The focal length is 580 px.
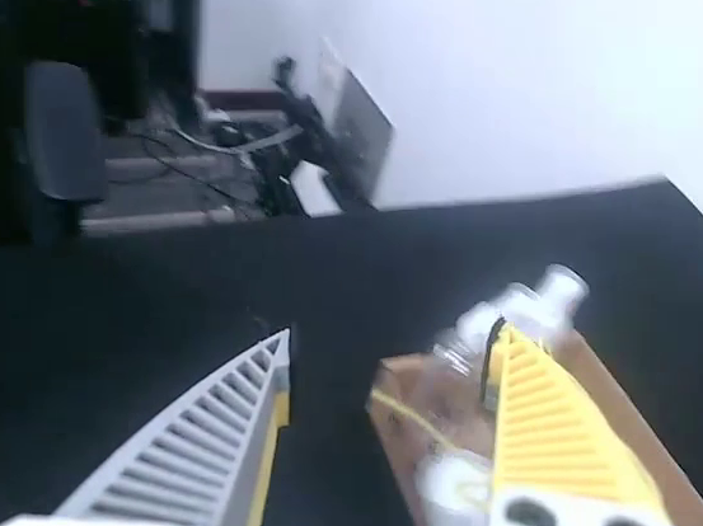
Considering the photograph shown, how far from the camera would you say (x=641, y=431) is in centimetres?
37.5

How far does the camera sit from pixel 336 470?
0.349m

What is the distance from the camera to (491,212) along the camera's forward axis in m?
0.552

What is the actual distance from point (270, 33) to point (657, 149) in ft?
3.268

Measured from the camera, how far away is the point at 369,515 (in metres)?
0.337

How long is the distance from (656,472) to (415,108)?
0.835 meters

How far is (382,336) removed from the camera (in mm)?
421

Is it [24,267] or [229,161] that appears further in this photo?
[229,161]

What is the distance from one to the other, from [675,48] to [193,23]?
3.529 ft

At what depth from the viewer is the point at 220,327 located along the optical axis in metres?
0.393

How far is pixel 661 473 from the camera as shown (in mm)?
363

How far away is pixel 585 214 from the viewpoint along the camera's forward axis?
0.586 m

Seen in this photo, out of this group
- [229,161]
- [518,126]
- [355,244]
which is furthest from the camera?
[229,161]

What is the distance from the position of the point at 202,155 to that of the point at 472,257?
3.225 ft

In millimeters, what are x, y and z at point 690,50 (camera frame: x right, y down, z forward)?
(375, -235, 627)

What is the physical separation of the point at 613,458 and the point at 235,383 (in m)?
0.065

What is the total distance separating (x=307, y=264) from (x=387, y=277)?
0.065 meters

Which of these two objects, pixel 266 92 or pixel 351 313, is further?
pixel 266 92

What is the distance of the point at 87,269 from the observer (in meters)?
0.403

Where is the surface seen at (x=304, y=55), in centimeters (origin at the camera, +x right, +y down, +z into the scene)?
(-11.7, -51.6, 141.7)

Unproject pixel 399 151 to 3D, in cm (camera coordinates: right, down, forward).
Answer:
(9.7, -22.4, 115.3)

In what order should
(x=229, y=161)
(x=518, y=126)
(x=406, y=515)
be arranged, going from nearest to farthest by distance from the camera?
(x=406, y=515) → (x=518, y=126) → (x=229, y=161)
